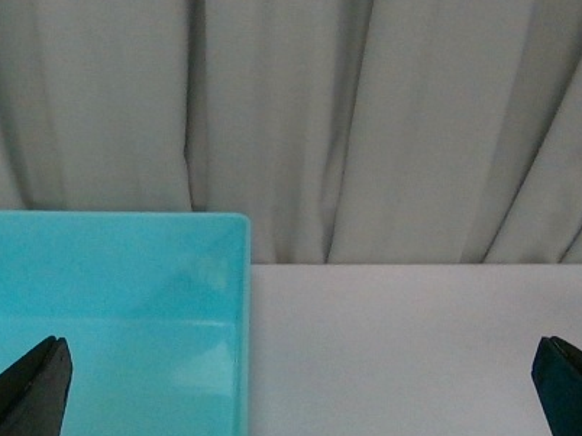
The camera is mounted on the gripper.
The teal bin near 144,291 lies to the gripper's left.
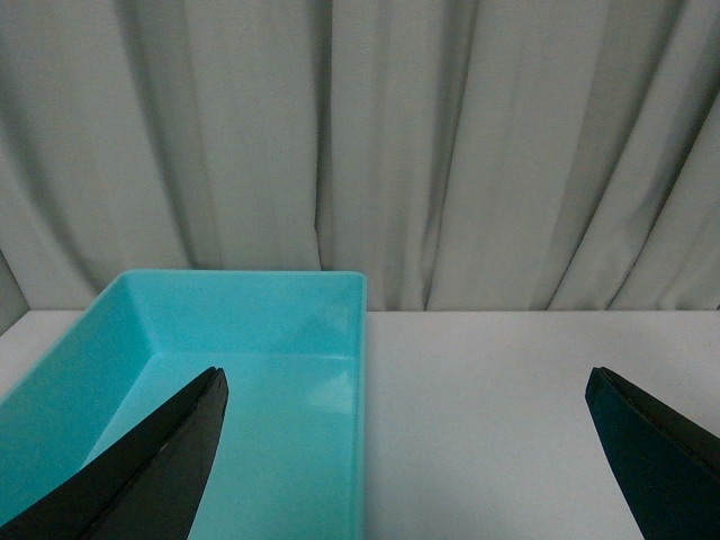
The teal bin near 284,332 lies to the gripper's left.
